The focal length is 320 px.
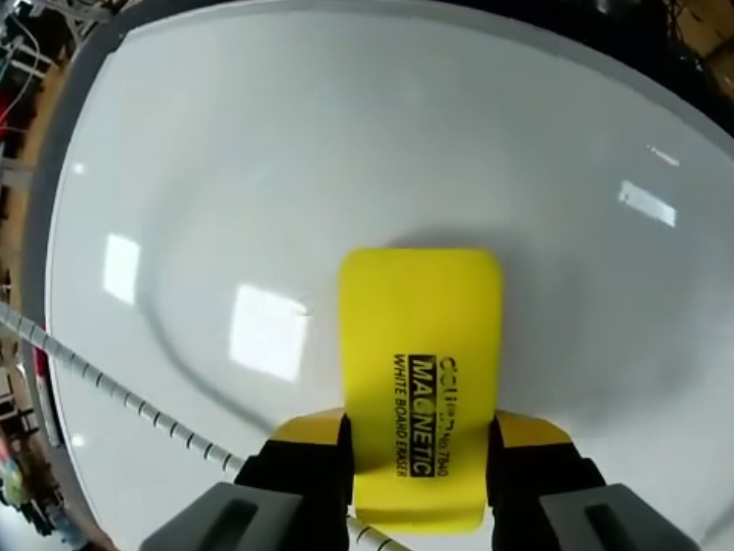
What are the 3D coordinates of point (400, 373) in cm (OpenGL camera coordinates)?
(0.9, -2.8, -8.8)

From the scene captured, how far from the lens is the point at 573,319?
0.109 metres

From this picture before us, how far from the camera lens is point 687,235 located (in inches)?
3.70

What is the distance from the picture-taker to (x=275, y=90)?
13.1 cm

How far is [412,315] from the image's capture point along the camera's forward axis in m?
0.087

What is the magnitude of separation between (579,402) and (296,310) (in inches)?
5.03

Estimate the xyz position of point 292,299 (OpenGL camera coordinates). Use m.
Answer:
(-0.031, -0.010, -0.131)

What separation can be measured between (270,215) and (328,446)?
0.308 ft

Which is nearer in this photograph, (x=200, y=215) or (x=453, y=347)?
(x=453, y=347)

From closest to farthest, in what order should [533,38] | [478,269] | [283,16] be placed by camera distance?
1. [478,269]
2. [533,38]
3. [283,16]

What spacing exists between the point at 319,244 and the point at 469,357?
0.073 metres

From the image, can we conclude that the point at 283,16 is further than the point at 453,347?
Yes

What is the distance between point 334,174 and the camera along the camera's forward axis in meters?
0.126

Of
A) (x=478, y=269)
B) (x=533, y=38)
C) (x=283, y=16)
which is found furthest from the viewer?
(x=283, y=16)

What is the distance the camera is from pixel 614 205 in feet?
0.338

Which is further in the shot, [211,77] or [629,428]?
[211,77]

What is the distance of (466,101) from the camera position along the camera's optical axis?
114mm

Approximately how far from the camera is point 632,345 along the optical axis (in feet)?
0.338

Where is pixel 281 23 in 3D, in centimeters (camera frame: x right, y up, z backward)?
(-5.3, 13.4, -13.1)

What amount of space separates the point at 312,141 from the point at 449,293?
8.8 cm

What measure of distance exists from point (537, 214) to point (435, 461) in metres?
0.098

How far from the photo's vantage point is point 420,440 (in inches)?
3.45

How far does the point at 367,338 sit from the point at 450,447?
0.043 metres
